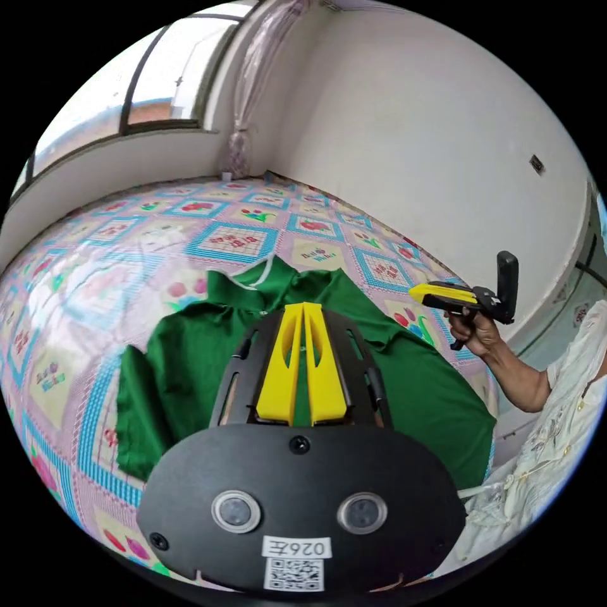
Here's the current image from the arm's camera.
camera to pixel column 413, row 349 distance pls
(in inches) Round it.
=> Roughly 16 inches from the viewpoint.
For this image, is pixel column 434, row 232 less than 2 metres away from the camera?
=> Yep
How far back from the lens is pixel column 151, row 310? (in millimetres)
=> Pixel column 151, row 310 sits about 315 millimetres away.
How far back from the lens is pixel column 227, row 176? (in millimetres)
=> Somewhere near 1047 millimetres.
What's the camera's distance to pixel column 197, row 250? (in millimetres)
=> Close to 483 millimetres.
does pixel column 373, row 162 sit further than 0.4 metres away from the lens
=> Yep
